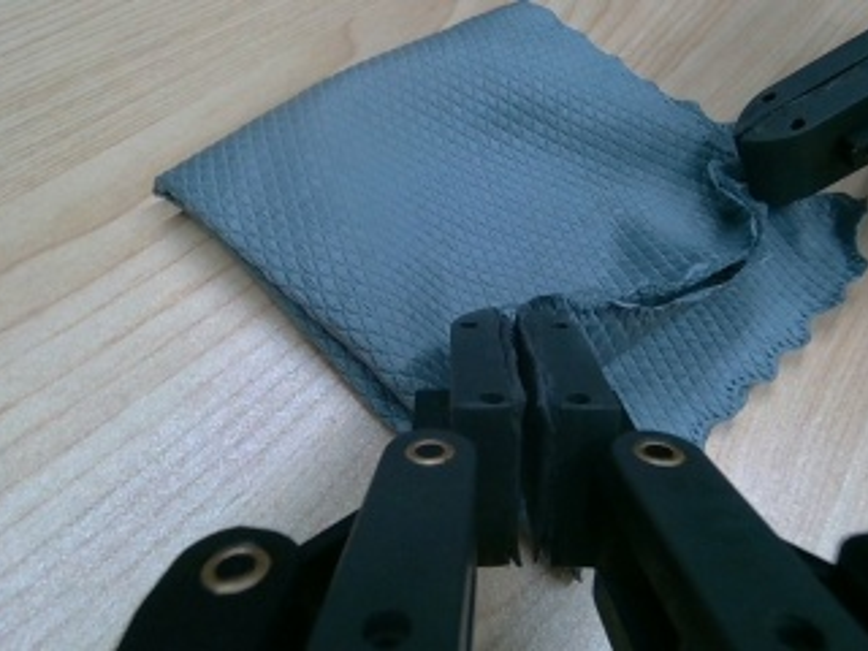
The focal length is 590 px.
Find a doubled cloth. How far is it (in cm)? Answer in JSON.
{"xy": [484, 174], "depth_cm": 13.8}
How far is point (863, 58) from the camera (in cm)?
13.0
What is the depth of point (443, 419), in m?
0.084
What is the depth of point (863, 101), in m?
0.124
